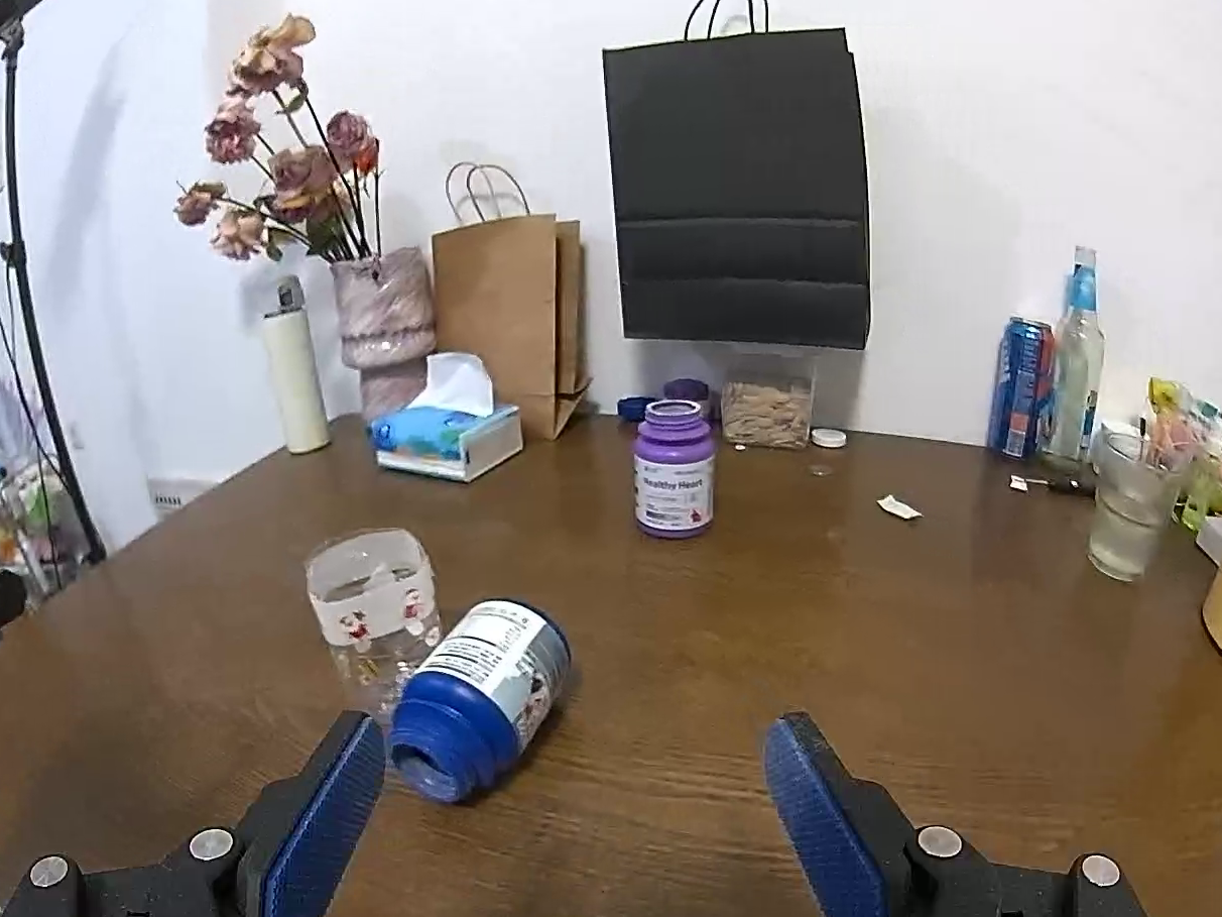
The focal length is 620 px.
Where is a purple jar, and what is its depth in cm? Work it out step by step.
Location: (676, 451)
Opposite edges: (635, 468), (714, 468)
Size in pixels = 714 - 635 = 79 px
Physical size ~ 6.0 cm
Distance from the camera = focal length * physical size / size in pixels = 620 * 6.0 / 79 = 47.1 cm
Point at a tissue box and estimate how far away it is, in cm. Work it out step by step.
Location: (491, 437)
Opposite edges: (407, 471), (522, 430)
Size in pixels = sqrt((522 - 407)**2 + (471 - 430)**2) = 122 px
Physical size ~ 13.1 cm
Distance from the camera = focal length * physical size / size in pixels = 620 * 13.1 / 122 = 66.6 cm
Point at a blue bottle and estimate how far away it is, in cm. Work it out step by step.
Location: (474, 705)
Opposite edges: (423, 661), (532, 739)
Size in pixels = sqrt((532 - 423)**2 + (739 - 661)**2) = 134 px
Physical size ~ 6.1 cm
Distance from the camera = focal length * physical size / size in pixels = 620 * 6.1 / 134 = 28.2 cm
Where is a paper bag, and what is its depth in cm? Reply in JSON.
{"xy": [508, 277], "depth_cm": 67.6}
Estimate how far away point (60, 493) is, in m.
1.386
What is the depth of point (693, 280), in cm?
56.6
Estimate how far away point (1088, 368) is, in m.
0.496
